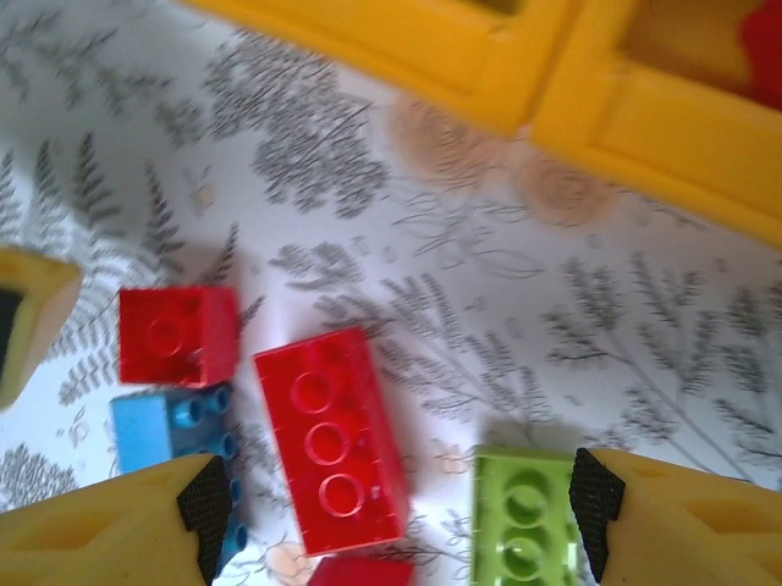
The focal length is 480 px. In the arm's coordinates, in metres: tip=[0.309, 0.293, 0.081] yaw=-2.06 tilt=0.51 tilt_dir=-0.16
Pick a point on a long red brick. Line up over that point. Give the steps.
Long red brick: pixel (329, 441)
Where the gripper would land: (434, 406)
Error right in the image ≈ -0.030 m
Error up in the image ≈ -0.007 m
Image right, in the arm's axes = (cos(yaw), sin(yaw)) = (cos(-2.06), sin(-2.06)) = (-0.470, -0.883)
Image up, in the arm's axes = (-sin(yaw), cos(yaw)) = (0.883, -0.470)
Move = error right · image right + error up · image up = -0.030 · (-0.470, -0.883) + (-0.007) · (0.883, -0.470) = (0.008, 0.030) m
New position = tip + move = (0.309, 0.293) + (0.008, 0.030) = (0.317, 0.323) m
Distance to move = √(0.008² + 0.030²) = 0.031 m
Lined up before the move (within 0.02 m)? 0.031 ≥ 0.02, so no
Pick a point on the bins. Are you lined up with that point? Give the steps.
Bins: pixel (414, 49)
Where the gripper would land: (434, 406)
Error right in the image ≈ 0.001 m
Error up in the image ≈ 0.100 m
Image right, in the arm's axes = (cos(yaw), sin(yaw)) = (cos(-2.06), sin(-2.06)) = (-0.470, -0.883)
Image up, in the arm's axes = (-sin(yaw), cos(yaw)) = (0.883, -0.470)
Move = error right · image right + error up · image up = 0.001 · (-0.470, -0.883) + 0.100 · (0.883, -0.470) = (0.088, -0.048) m
New position = tip + move = (0.309, 0.293) + (0.088, -0.048) = (0.397, 0.245) m
Distance to move = √(0.088² + (-0.048)²) = 0.100 m
Lined up (within 0.02 m)? 0.100 ≥ 0.02, so no
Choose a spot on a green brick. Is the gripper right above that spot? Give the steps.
Green brick: pixel (528, 525)
Where the gripper would land: (434, 406)
Error right in the image ≈ 0.029 m
Error up in the image ≈ -0.032 m
Image right, in the arm's axes = (cos(yaw), sin(yaw)) = (cos(-2.06), sin(-2.06)) = (-0.470, -0.883)
Image up, in the arm's axes = (-sin(yaw), cos(yaw)) = (0.883, -0.470)
Move = error right · image right + error up · image up = 0.029 · (-0.470, -0.883) + (-0.032) · (0.883, -0.470) = (-0.042, -0.011) m
New position = tip + move = (0.309, 0.293) + (-0.042, -0.011) = (0.267, 0.282) m
Distance to move = √((-0.042)² + (-0.011)²) = 0.043 m
Lined up (within 0.02 m)? 0.043 ≥ 0.02, so no
